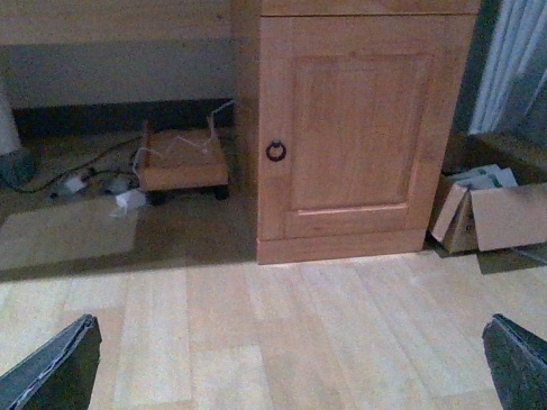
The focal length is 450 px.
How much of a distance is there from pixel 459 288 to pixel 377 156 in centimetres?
33.6

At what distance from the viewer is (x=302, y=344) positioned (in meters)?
0.816

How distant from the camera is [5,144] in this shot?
1.455 metres

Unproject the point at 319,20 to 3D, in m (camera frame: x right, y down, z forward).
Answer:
(0.082, -0.332, 0.833)

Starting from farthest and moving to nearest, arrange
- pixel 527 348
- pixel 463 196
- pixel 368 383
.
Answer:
pixel 463 196 → pixel 368 383 → pixel 527 348

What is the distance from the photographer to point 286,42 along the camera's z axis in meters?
0.839

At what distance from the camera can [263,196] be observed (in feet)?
3.158

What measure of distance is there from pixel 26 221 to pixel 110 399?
71.4 centimetres

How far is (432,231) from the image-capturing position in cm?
104.2

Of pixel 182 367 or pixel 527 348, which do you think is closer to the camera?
pixel 527 348

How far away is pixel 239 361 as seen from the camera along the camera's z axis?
0.774m

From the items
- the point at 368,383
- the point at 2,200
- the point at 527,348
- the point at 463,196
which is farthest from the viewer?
the point at 2,200

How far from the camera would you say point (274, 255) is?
3.382 feet

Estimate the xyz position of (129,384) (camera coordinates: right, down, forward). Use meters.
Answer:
(-0.241, 0.301, 0.719)

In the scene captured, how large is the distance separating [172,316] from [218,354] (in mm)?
145

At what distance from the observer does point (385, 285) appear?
38.50 inches

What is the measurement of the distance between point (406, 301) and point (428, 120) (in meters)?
0.379

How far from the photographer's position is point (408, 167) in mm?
993

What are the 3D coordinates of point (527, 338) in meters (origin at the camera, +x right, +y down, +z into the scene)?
(0.050, 0.026, 0.088)

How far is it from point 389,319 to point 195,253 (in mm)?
472

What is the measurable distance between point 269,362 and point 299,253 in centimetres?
31.9

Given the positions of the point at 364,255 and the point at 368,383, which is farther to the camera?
the point at 364,255
